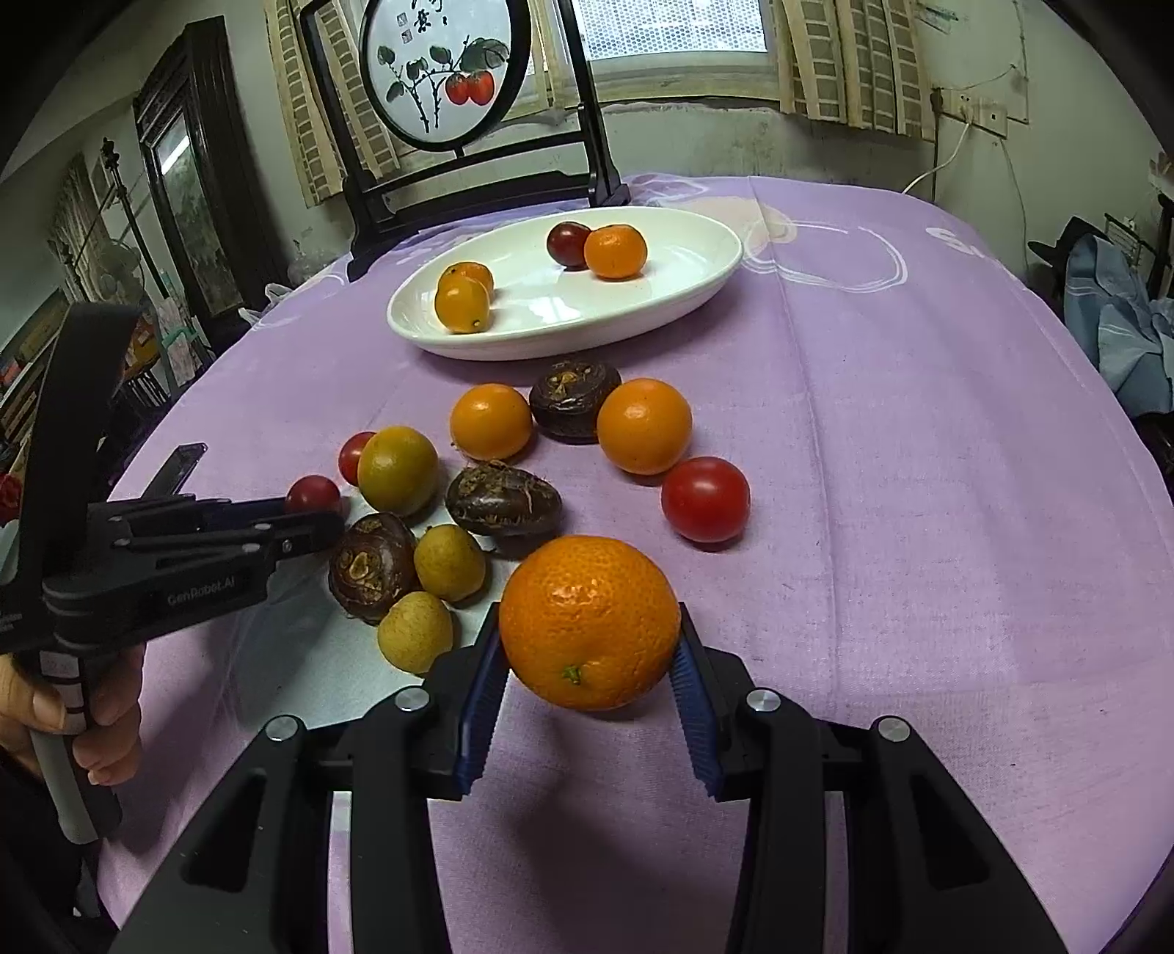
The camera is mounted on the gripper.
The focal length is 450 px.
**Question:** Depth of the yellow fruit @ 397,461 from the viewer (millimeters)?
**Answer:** Looks like 172 millimeters.

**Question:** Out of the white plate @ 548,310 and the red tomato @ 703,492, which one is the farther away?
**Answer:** I'd go with the white plate.

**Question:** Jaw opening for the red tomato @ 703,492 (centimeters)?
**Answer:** I'd estimate 3.0 centimeters.

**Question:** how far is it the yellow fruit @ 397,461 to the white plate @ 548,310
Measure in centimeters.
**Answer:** It comes to 16.5 centimeters.

